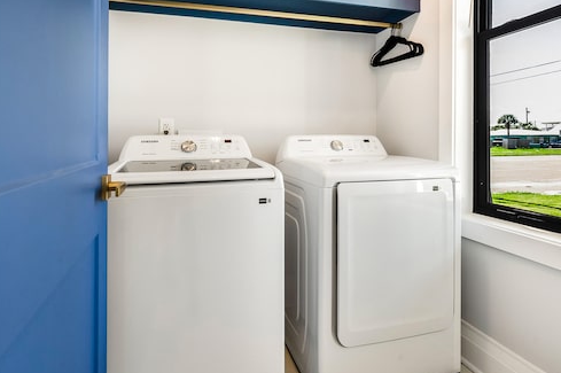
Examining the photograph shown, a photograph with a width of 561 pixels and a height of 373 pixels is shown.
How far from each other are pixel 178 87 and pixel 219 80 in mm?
265

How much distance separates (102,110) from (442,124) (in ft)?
5.41

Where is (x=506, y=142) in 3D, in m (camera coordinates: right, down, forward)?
(1.15, -0.23, 1.75)

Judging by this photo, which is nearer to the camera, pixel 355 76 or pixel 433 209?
pixel 433 209

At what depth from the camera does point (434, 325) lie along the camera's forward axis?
160 cm

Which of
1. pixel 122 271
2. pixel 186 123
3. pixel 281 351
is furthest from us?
pixel 186 123

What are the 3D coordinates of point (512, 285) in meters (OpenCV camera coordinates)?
(1.05, 0.45, 1.58)

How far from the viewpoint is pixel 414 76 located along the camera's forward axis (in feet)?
6.73

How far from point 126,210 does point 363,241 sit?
3.15 feet

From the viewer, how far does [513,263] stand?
157cm

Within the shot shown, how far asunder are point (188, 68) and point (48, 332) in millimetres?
1762

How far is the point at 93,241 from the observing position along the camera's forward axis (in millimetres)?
924

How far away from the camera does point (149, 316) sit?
1.22m

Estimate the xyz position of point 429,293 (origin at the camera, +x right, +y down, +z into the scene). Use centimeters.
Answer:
(68, 49, 158)

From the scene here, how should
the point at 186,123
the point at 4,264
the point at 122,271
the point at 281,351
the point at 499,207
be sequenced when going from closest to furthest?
1. the point at 4,264
2. the point at 122,271
3. the point at 281,351
4. the point at 499,207
5. the point at 186,123

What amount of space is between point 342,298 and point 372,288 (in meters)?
0.14

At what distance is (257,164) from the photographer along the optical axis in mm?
1537

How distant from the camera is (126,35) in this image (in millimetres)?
1944

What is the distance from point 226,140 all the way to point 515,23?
150 cm

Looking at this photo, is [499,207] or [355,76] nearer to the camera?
[499,207]

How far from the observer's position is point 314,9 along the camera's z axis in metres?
1.97

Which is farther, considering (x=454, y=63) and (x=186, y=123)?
(x=186, y=123)

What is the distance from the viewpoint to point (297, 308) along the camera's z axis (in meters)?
1.71
